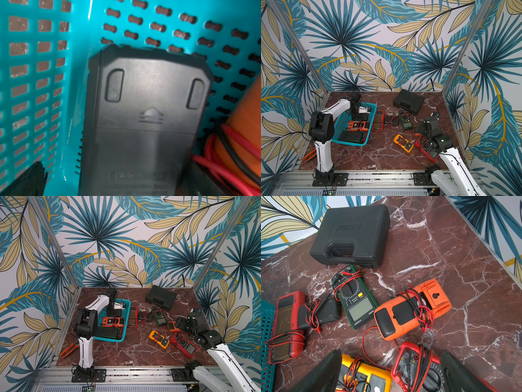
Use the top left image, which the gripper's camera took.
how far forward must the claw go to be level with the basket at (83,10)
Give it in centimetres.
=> 5.1
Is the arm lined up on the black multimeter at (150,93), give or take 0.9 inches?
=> no
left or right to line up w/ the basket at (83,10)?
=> left
